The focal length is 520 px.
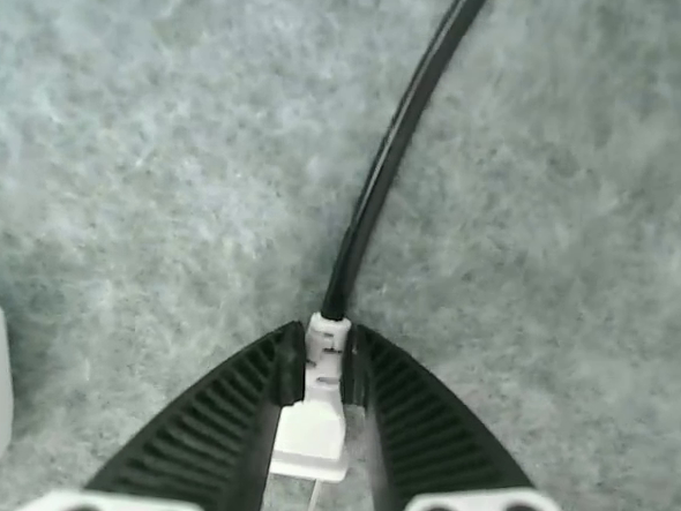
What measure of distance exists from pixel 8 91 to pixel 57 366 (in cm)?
6.4

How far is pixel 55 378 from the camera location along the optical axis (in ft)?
0.424

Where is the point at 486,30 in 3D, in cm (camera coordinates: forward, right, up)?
(10.1, 2.8, 4.3)

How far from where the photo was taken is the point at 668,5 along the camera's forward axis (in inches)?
3.87

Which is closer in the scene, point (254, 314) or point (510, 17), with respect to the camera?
point (510, 17)

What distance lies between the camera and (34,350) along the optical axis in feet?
0.415

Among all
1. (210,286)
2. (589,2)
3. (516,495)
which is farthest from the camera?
(210,286)

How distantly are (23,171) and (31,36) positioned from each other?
0.089ft

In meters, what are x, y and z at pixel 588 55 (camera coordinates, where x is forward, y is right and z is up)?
(0.102, 0.049, 0.039)

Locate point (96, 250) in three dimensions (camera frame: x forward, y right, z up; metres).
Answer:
(0.117, -0.054, 0.001)

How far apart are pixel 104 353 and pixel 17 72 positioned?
0.211 feet

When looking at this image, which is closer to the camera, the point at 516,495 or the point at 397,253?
the point at 516,495

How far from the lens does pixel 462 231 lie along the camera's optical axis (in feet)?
0.376

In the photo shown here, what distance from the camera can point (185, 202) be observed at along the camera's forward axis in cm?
11.3

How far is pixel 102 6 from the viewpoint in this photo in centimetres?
10.0

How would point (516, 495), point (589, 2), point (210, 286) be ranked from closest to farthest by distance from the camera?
point (516, 495)
point (589, 2)
point (210, 286)

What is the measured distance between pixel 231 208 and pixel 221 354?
0.037m

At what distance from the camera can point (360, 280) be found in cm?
11.9

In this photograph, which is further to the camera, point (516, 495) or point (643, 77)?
point (643, 77)

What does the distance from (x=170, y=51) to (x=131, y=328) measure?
63 mm

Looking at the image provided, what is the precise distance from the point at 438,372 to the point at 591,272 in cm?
4.2

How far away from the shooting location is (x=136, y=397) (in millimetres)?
131

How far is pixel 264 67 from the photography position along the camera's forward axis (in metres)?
0.103
